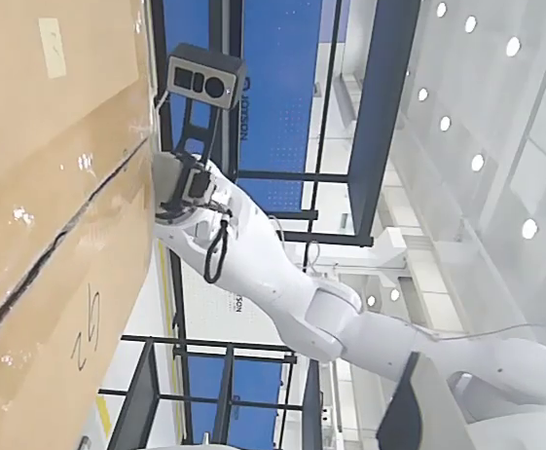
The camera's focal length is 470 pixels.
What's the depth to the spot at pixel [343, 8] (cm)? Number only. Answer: 288
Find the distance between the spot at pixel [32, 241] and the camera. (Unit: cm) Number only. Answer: 17
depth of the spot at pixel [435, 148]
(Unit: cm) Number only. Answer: 693
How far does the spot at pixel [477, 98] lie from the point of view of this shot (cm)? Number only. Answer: 644
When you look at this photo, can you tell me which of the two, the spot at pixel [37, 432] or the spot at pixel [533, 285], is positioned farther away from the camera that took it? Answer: spot at pixel [533, 285]
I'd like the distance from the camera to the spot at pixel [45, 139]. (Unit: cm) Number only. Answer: 18
